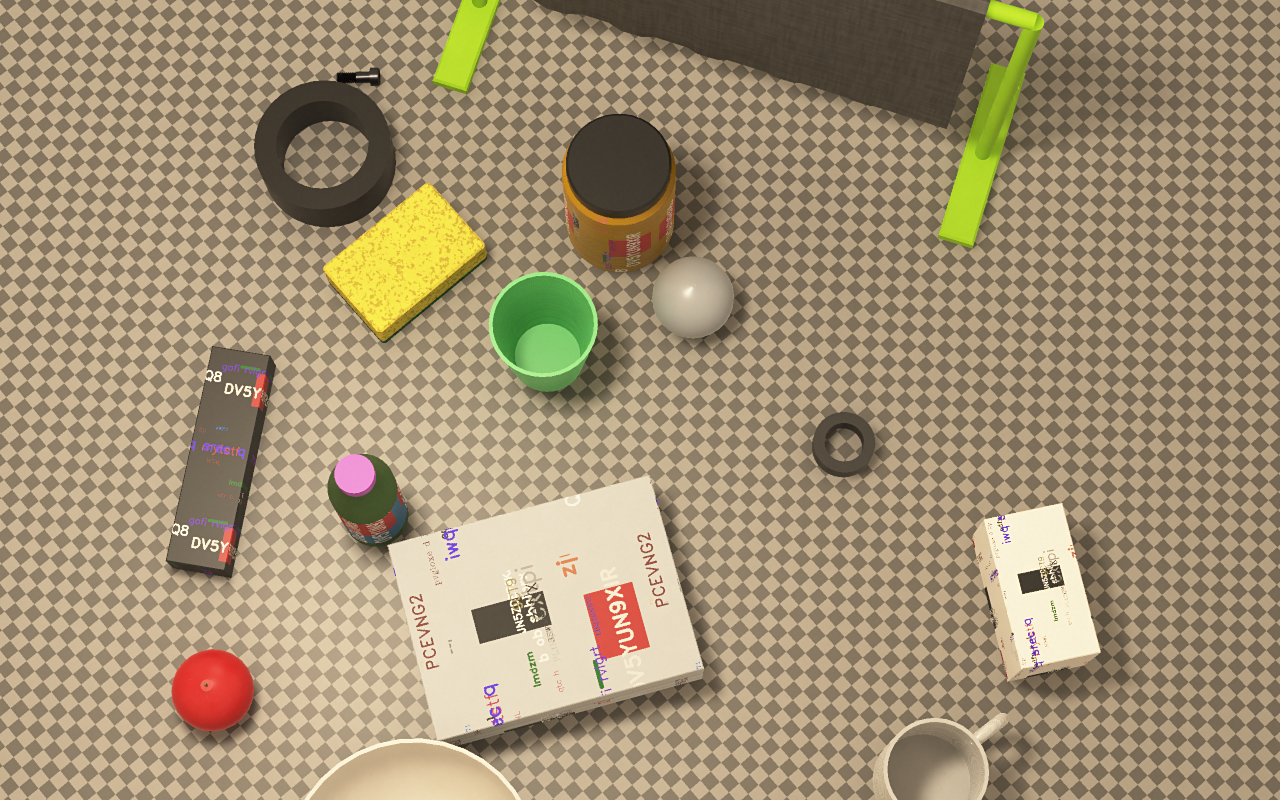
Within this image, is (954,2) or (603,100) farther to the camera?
(603,100)

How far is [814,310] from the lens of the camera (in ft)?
6.747

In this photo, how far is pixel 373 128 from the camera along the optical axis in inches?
80.46

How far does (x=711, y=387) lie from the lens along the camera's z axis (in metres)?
2.041

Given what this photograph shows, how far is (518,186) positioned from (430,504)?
28.0cm

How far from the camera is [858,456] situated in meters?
2.007

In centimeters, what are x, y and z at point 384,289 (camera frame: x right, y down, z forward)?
(-20.8, -9.0, 202.2)

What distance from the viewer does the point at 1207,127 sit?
209.5 cm

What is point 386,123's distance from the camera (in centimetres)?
204.5

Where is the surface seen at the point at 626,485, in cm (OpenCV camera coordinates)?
(-1.1, 6.7, 195.8)

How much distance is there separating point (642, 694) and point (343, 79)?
0.576 meters

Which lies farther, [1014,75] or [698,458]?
[698,458]

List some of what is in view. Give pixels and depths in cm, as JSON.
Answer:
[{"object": "ball", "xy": [693, 297], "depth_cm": 199.1}, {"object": "bottle", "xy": [368, 499], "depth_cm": 188.2}]

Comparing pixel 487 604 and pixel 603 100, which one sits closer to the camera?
pixel 487 604

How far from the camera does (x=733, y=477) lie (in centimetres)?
202.3

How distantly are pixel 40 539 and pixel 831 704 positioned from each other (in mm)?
651

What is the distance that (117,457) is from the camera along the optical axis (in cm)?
202.6

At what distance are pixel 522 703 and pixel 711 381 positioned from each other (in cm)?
31.6
